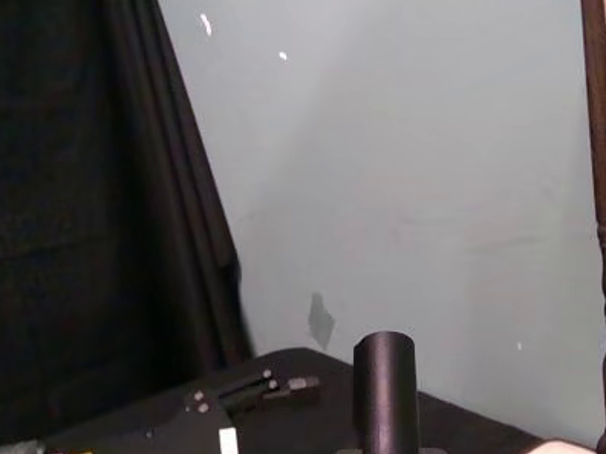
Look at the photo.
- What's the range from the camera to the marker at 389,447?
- Its depth is about 6.2 in.
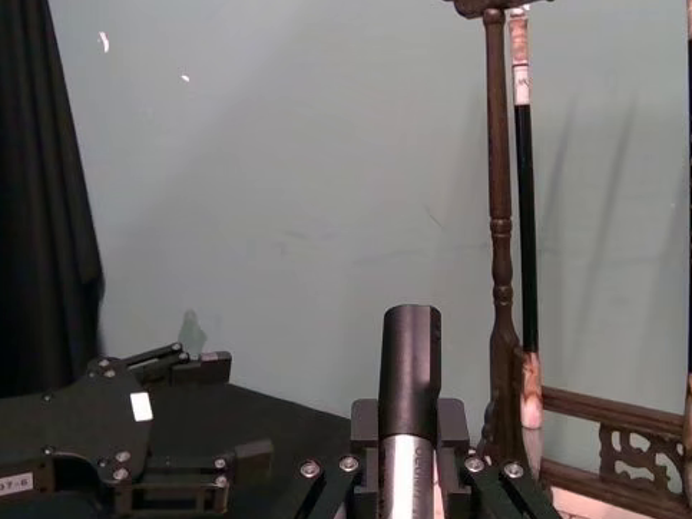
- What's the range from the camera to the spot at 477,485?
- Its depth is about 5.6 in.
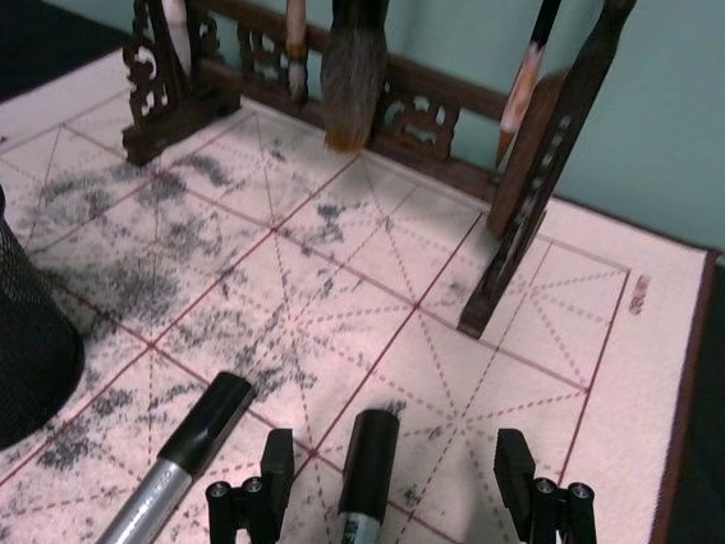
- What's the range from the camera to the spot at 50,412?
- Its depth is about 9.0 in.
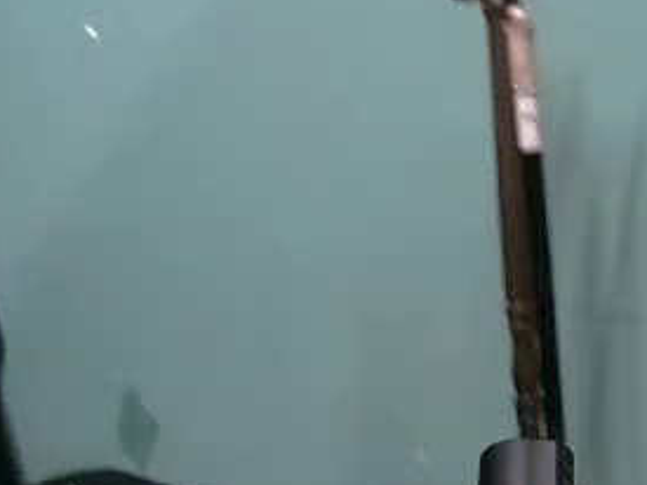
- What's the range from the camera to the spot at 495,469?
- Its depth is about 6.7 in.
